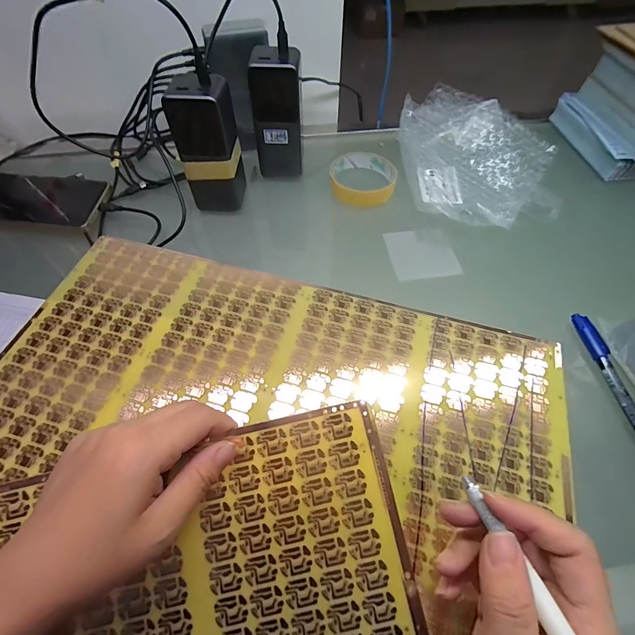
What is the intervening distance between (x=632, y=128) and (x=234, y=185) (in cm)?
48.1

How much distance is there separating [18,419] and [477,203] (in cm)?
48.7

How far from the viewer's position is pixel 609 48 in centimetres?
44.0

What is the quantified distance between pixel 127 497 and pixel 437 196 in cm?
39.0

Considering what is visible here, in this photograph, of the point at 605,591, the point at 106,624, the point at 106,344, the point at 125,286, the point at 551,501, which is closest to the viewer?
the point at 605,591

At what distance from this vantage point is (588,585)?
0.158 meters

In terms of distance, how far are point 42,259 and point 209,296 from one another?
1.025ft

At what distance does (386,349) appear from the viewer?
0.317 metres

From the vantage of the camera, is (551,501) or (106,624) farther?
(551,501)

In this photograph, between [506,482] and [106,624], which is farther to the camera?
[506,482]

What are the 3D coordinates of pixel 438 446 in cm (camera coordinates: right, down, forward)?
(9.4, 10.0, 27.5)

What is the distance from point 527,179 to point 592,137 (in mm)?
144

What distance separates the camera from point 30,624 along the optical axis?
0.157 metres

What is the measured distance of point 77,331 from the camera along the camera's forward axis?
12.54 inches

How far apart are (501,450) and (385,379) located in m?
0.101

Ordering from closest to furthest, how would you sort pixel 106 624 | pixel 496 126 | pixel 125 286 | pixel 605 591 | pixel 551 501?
pixel 605 591 < pixel 106 624 < pixel 551 501 < pixel 125 286 < pixel 496 126

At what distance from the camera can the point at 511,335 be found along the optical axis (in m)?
0.326

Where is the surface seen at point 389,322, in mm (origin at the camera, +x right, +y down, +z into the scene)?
(67, 5, 331)

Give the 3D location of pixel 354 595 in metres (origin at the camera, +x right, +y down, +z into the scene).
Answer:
(0.021, 0.161, 0.205)

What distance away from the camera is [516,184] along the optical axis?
1.400ft

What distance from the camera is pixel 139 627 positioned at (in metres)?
0.202

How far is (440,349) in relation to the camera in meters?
0.317
